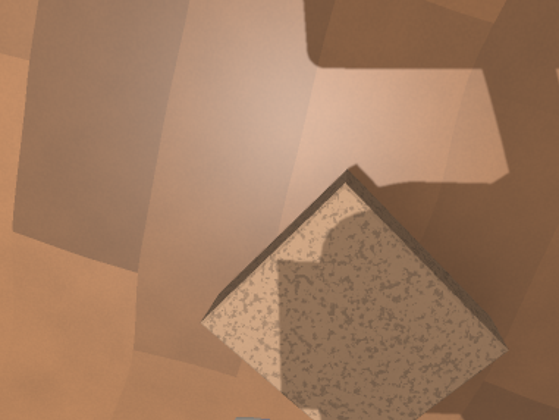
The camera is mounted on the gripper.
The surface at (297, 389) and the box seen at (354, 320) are 2.7 centimetres apart.
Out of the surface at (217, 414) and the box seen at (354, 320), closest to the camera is the box seen at (354, 320).
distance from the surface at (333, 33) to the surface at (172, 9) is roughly 4.1 centimetres
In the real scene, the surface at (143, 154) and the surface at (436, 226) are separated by 8.5 centimetres, point to point.
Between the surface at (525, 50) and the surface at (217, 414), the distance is 14.3 centimetres.
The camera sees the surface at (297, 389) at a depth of 13.5 centimetres.
